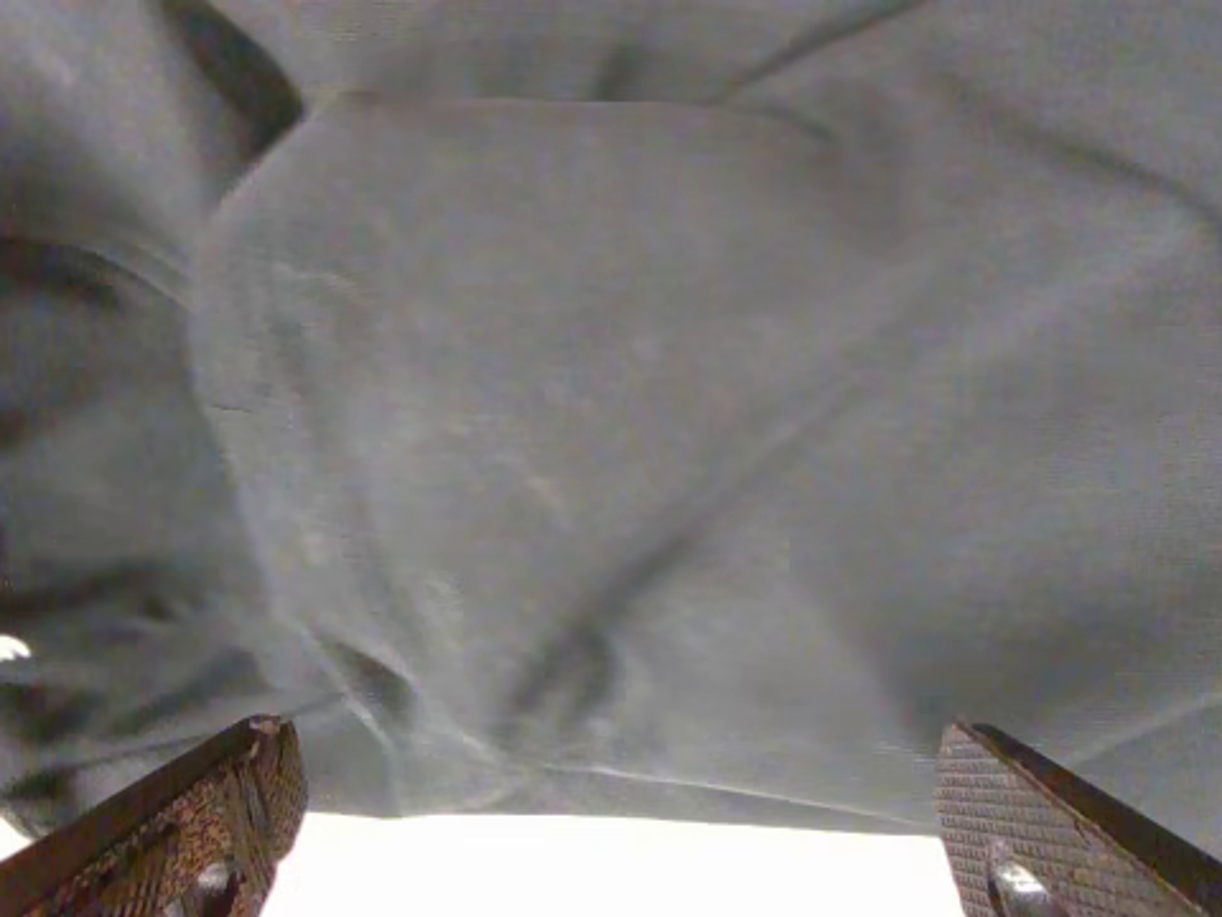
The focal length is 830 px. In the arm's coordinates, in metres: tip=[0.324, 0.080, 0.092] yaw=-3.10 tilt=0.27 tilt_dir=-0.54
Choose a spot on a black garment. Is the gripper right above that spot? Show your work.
Black garment: at (630, 396)
Spot straight below the gripper: (719, 491)
Gap right in the image ≈ -0.021 m
Gap up in the image ≈ 0.022 m
Image right, in the arm's axes = (cos(yaw), sin(yaw)) = (cos(-3.10), sin(-3.10)) = (-0.999, -0.042)
Image up, in the arm's axes = (-sin(yaw), cos(yaw)) = (0.042, -0.999)
Move = gap right × image right + gap up × image up = -0.021 × (-0.999, -0.042) + 0.022 × (0.042, -0.999) = (0.022, -0.021) m
New position = tip + move = (0.324, 0.080) + (0.022, -0.021) = (0.346, 0.059) m
Distance to move = √(0.022² + (-0.021)²) = 0.030 m
Lined up (within 0.02 m)? 0.030 ≥ 0.02, so no
